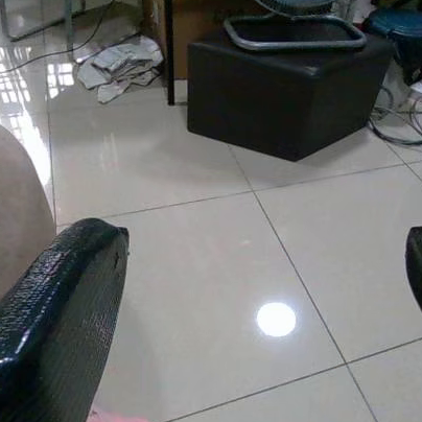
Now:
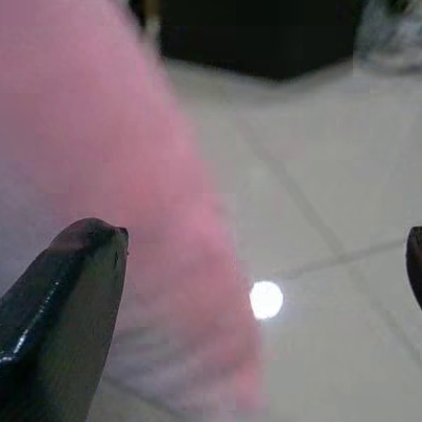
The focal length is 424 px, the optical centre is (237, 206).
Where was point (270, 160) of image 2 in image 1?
[285, 258]
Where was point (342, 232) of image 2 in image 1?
[347, 336]
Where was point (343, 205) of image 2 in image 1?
[349, 306]
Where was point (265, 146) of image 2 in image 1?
[282, 242]
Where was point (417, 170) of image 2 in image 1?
hidden
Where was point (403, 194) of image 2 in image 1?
[404, 295]
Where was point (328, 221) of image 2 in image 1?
[335, 324]
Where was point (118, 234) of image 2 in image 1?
on the gripper
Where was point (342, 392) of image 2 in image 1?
out of view
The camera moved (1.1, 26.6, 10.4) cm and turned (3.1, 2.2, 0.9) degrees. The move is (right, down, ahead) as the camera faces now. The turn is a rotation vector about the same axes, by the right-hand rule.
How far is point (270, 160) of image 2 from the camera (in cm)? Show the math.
In image 1: (285, 258)
Lens distortion: small
Without the rotation = (285, 258) rotated by (-3.1, -2.2, -0.9) degrees = (270, 281)
Shift in y = 281 - 160 = 121 px
Pixels from centre = 281 - 206 = 75 px
Depth = (focal length · move down - pixels from centre · move ahead) / shift = (424 · 26.6 - 75 · 10.4) / 121 = (11278.4 - 780) / 121 = 10498.4 / 121 = 86.8 cm
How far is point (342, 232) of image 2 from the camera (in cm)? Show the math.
In image 1: (347, 336)
Lens distortion: small
Without the rotation = (347, 336) rotated by (-3.1, -2.2, -0.9) degrees = (334, 359)
Shift in y = 359 - 232 = 127 px
Pixels from centre = 359 - 206 = 153 px
Depth = (focal length · move down - pixels from centre · move ahead) / shift = (424 · 26.6 - 153 · 10.4) / 127 = (11278.4 - 1591.2) / 127 = 9687.2 / 127 = 76.3 cm
